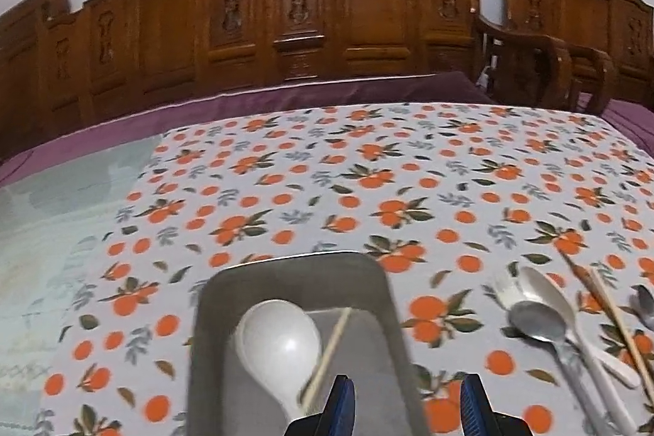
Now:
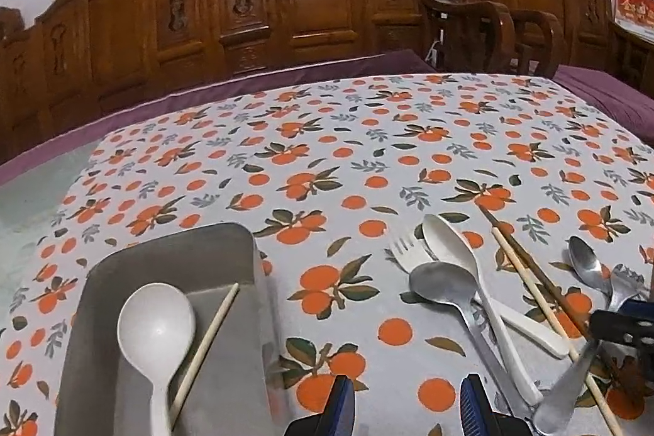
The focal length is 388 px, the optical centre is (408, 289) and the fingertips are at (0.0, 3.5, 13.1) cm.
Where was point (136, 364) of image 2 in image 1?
[263, 382]
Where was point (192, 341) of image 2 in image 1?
[317, 361]
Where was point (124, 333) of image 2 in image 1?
[248, 349]
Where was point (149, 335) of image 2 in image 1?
[276, 353]
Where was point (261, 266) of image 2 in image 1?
[392, 298]
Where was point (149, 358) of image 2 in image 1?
[276, 377]
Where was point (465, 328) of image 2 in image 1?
[558, 362]
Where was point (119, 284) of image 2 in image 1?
[233, 298]
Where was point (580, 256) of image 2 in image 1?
[644, 303]
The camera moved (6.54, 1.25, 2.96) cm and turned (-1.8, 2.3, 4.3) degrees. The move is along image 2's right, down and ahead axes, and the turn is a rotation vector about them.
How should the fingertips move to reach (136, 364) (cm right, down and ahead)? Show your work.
Same point in image 1: (263, 382)
Lens distortion: too large to triangulate
Estimated depth ≈ 18.9 cm
Right of the camera ≈ -16.4 cm
Down from the camera ≈ 4.5 cm
Offset = (right, down, depth) − fingertips = (-16.4, 4.5, 18.9) − (0.0, 3.5, 13.1) = (-16.4, 1.0, 5.8) cm
Would closing now pinch that exact spot? no
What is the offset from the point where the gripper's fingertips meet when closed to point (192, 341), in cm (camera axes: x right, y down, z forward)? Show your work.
Same point in image 1: (317, 361)
Lens distortion: too large to triangulate
Estimated depth ≈ 21.7 cm
Right of the camera ≈ -13.7 cm
Down from the camera ≈ 3.3 cm
Offset = (right, down, depth) − fingertips = (-13.7, 3.3, 21.7) − (0.0, 3.5, 13.1) = (-13.7, -0.2, 8.6) cm
Would closing now pinch that exact spot? no
